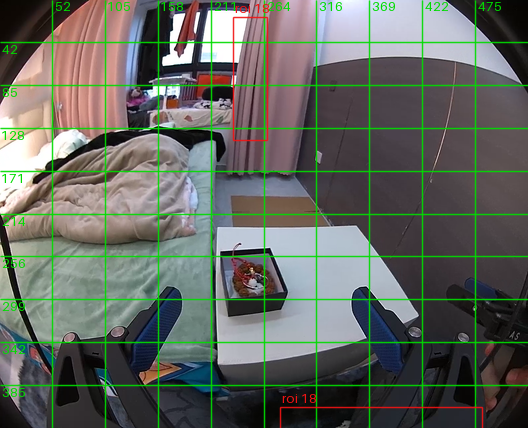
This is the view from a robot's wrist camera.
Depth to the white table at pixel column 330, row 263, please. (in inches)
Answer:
19.2 inches.
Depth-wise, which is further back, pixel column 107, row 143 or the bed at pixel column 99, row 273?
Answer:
Pixel column 107, row 143.
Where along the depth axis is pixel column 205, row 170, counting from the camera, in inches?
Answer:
35.3 inches.
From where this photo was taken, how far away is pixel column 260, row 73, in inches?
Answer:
51.8 inches.
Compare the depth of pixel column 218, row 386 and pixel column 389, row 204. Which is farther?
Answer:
Pixel column 389, row 204.
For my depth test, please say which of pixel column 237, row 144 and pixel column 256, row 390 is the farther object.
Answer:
Pixel column 237, row 144.
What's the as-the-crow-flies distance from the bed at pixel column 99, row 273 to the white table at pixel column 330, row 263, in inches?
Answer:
22.4 inches.
